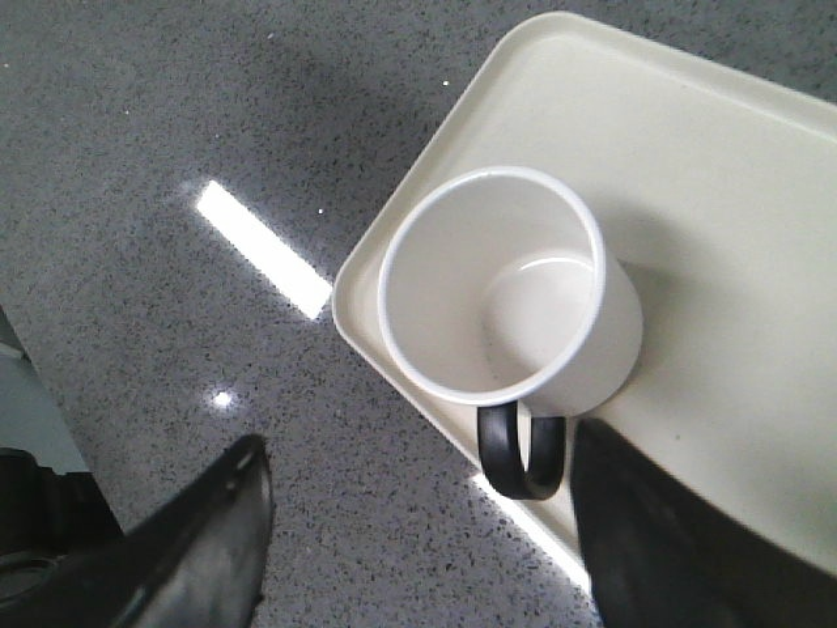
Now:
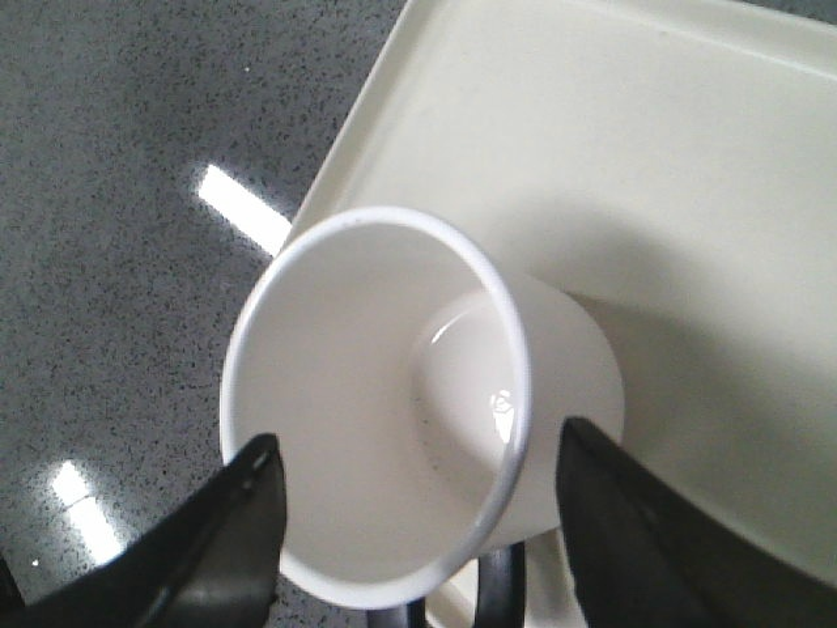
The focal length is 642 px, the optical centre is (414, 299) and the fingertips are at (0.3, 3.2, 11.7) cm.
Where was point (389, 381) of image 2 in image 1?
[468, 309]
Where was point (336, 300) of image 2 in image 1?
[453, 236]
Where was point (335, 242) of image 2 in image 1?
[468, 190]
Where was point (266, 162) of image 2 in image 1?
[364, 153]
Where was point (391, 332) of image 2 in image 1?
[476, 272]
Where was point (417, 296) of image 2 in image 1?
[499, 247]
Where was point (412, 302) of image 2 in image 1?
[494, 252]
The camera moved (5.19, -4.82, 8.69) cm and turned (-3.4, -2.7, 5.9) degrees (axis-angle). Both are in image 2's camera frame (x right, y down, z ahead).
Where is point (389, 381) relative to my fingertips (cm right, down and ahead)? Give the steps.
Match in image 1: (468, 309)
Lens distortion: small
Without the rotation = (468, 309) rotated by (3.4, 2.7, -5.9) degrees = (497, 264)
Parallax in y = 264 - 381 = -117 px
Pixels from centre = 264 - 299 = -35 px
Depth = (focal length × move down - pixels from centre × move ahead) / parallax = (642 × (-4.82) - (-35) × 8.69) / (-117) = (-3094.44 - (-304.15)) / (-117) = -2790.29 / (-117) = 23.8 cm
Right of the camera = (x - centre x) × depth / focal length = (389 - 414) × 23.8 / 642 = -0.9 cm
Down from the camera = (y - centre y) × depth / focal length = (381 - 299) × 23.8 / 642 = 3.0 cm
From the fingertips = (right, down, depth) - fingertips = (-0.9, 3.0, 23.8) - (0.3, 3.2, 11.7) = (-1.2, -0.2, 12.1) cm
Is that point where the fingertips would close? no
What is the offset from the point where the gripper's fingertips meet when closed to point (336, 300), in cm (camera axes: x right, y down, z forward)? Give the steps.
Match in image 1: (453, 236)
Lens distortion: small
Without the rotation = (453, 236) rotated by (3.4, 2.7, -5.9) degrees = (475, 192)
Parallax in x = 475 - 336 = 139 px
Pixels from centre = 475 - 414 = 61 px
Depth = (focal length × move right - pixels from centre × move ahead) / parallax = (642 × 5.19 - 61 × 8.69) / 139 = (3331.98 - 530.09) / 139 = 2801.89 / 139 = 20.2 cm
Right of the camera = (x - centre x) × depth / focal length = (336 - 414) × 20.2 / 642 = -2.5 cm
Down from the camera = (y - centre y) × depth / focal length = (300 - 299) × 20.2 / 642 = 0.0 cm
From the fingertips = (right, down, depth) - fingertips = (-2.5, 0.0, 20.2) - (0.3, 3.2, 11.7) = (-2.8, -3.2, 8.5) cm
Is that point where the fingertips would close? no
